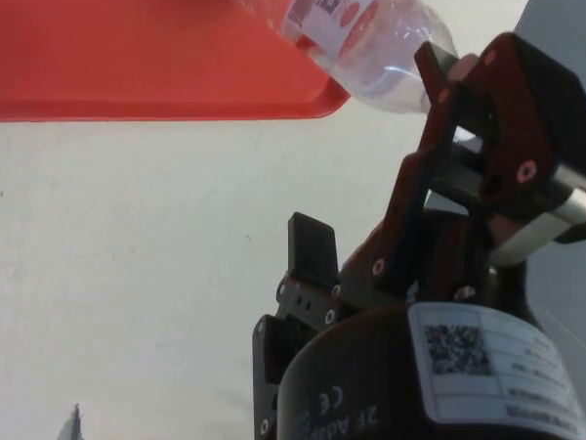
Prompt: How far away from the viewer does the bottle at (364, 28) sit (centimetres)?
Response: ~30.5 centimetres.

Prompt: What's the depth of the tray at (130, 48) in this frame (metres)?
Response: ~0.419 metres.

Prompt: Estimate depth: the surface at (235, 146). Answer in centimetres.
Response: ~53.8 centimetres.

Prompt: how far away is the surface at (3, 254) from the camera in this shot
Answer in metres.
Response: ~0.470 metres.

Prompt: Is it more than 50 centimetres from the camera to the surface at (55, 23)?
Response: No.

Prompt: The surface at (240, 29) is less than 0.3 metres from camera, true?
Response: No.

